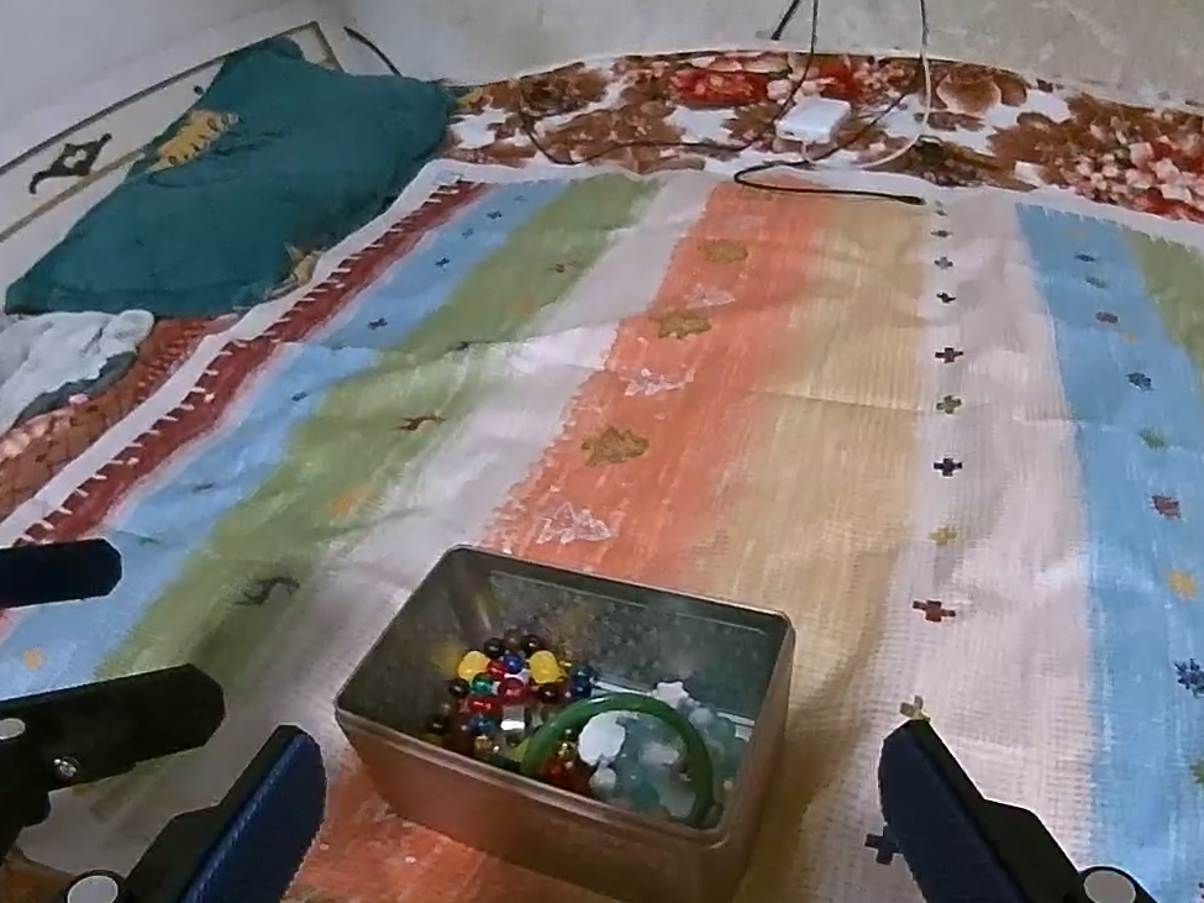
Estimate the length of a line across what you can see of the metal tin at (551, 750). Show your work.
Physical size ≈ 11.2 cm
Edges: (519, 863), (601, 577)
Apparent size = √((601 - 519)² + (863 - 577)²) = 298 px
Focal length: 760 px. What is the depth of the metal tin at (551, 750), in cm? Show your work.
Distance = focal length × physical size / apparent size = 760 × 11.2 / 298 = 28.6 cm
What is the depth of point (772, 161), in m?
0.804
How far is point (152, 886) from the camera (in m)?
0.070
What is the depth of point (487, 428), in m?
0.478
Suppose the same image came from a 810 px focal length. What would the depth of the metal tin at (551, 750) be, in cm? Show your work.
Distance = focal length × physical size / apparent size = 810 × 11.2 / 298 = 30.4 cm
